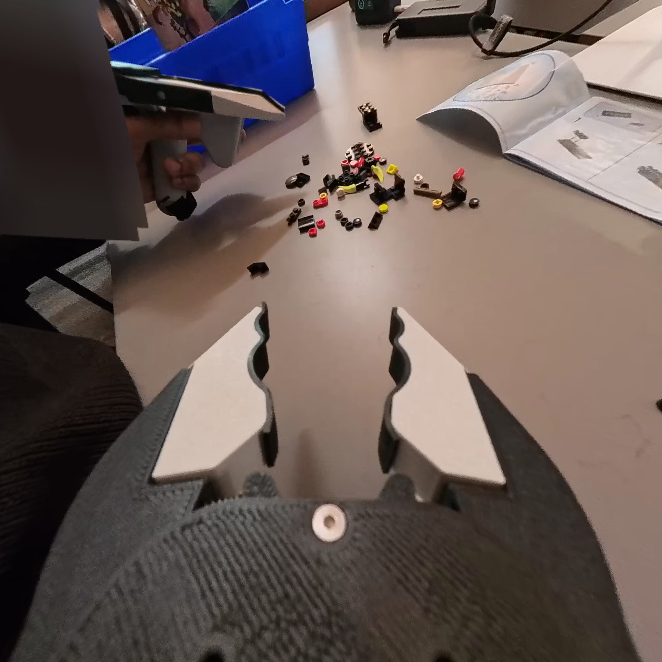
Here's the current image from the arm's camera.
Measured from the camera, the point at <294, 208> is 28.2cm away.
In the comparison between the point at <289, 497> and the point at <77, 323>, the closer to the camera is the point at <289, 497>.
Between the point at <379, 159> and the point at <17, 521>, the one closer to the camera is the point at <17, 521>.
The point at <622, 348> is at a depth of 15.4cm.
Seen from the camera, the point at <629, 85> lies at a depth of 25.1cm.
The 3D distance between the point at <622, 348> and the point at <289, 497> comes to 20.4cm.
